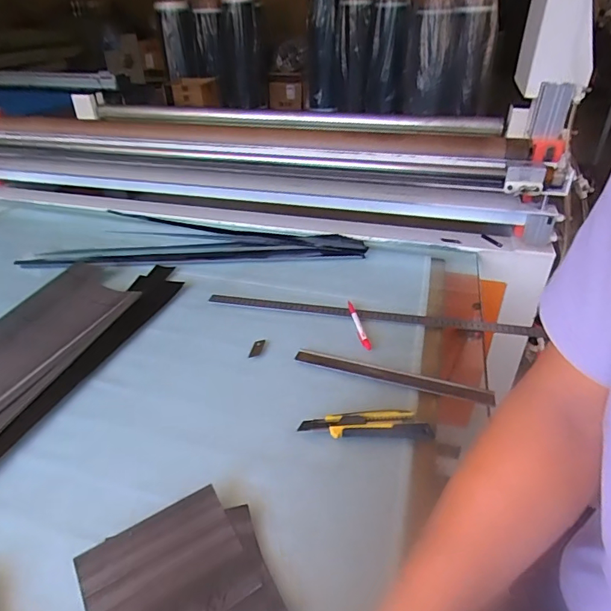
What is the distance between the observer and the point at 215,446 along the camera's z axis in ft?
1.862

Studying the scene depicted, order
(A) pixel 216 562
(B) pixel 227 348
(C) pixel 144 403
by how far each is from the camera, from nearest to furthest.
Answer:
(A) pixel 216 562
(C) pixel 144 403
(B) pixel 227 348

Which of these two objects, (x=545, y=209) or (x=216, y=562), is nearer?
(x=216, y=562)

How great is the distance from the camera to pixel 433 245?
3.434 ft

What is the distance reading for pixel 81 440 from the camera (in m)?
0.585

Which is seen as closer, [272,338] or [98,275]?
[272,338]

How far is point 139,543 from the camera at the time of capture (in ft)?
1.477

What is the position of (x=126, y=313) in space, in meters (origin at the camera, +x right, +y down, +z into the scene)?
(-0.325, 0.014, 0.807)

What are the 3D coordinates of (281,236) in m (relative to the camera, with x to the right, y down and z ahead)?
(-0.060, -0.171, 1.111)

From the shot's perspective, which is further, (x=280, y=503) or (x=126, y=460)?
(x=126, y=460)

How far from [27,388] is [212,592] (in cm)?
42.4

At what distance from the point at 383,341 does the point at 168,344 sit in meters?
0.360

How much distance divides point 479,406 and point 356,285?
0.502 m

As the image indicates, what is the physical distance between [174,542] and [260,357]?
306mm

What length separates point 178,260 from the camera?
1.003 metres

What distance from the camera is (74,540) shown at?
18.74 inches

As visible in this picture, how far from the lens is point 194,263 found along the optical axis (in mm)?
996

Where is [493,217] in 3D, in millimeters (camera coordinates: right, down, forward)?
(429, -202, 1021)

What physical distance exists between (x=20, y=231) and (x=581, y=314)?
1558mm

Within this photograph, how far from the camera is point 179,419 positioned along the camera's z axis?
0.606 m

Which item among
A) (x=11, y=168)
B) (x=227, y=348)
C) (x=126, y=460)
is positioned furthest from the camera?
(x=11, y=168)

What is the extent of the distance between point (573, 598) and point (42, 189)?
1.616m

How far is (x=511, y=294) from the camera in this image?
102.7cm
